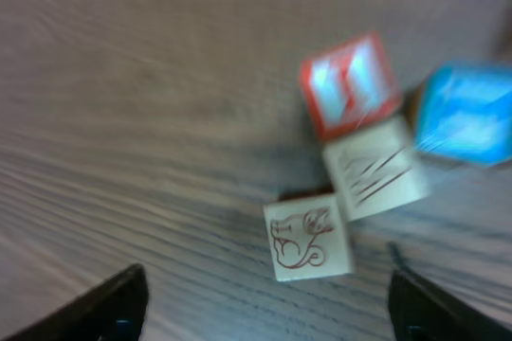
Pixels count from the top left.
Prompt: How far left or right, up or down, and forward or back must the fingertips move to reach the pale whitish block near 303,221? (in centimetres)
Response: right by 1.5, up by 0.3, forward by 2.9

